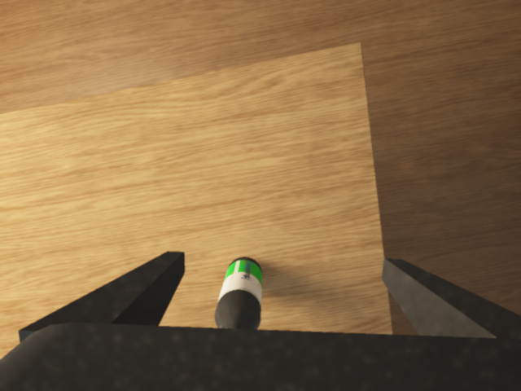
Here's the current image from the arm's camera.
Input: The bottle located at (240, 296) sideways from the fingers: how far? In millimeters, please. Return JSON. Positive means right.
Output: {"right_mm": -41}
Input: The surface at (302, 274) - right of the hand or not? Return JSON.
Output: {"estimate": true}
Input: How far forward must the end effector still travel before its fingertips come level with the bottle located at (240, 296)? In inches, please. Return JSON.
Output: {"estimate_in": 9.3}
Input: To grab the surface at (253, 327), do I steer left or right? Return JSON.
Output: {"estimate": "left"}
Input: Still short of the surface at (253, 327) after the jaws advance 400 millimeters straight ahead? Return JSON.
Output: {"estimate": false}
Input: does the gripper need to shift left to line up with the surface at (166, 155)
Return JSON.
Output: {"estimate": true}
